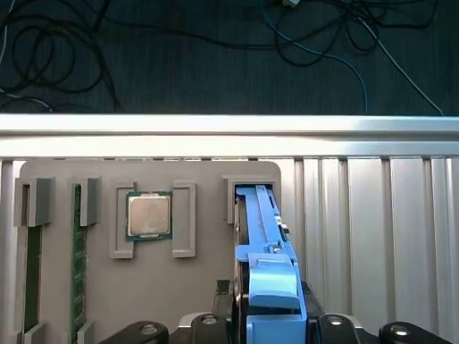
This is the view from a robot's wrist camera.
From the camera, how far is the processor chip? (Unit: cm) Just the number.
27.0

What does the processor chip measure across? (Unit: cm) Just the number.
3.2

